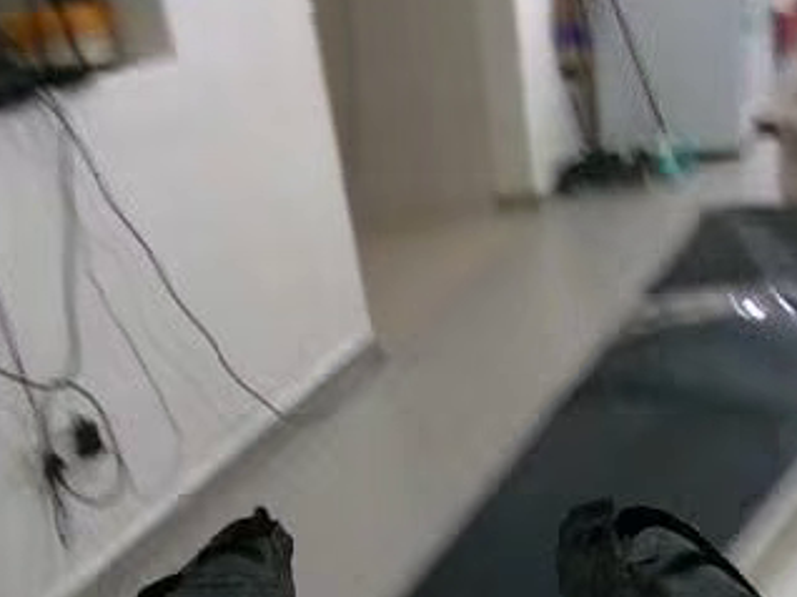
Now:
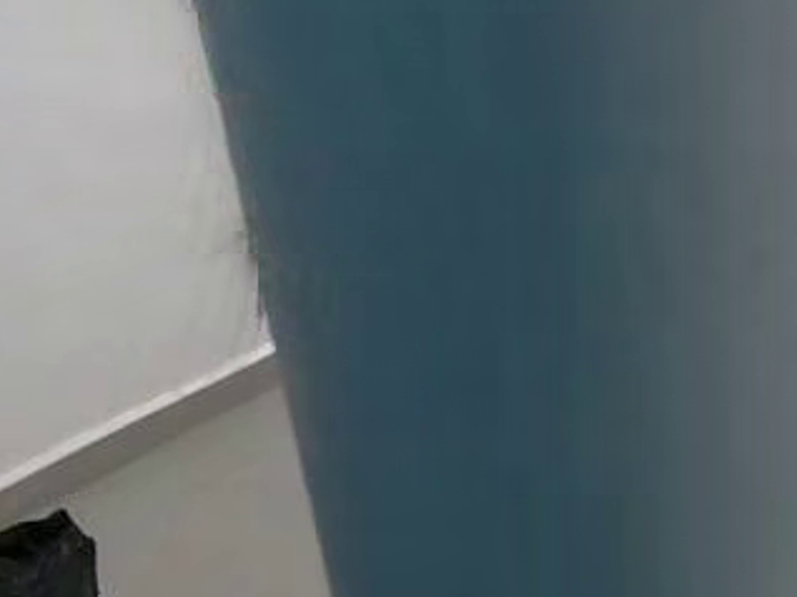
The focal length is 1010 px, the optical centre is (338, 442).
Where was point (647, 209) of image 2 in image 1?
out of view
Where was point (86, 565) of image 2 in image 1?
on the gripper
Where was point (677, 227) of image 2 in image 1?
out of view
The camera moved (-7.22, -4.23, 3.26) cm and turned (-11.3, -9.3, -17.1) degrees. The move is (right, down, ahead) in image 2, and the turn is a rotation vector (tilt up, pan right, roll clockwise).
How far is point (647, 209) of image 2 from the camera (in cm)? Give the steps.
Match in image 1: out of view, so can't triangulate
Depth ~ 4.8 cm
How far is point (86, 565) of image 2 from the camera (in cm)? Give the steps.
Match in image 1: it moves with the camera, so can't triangulate
Depth ~ 10.2 cm
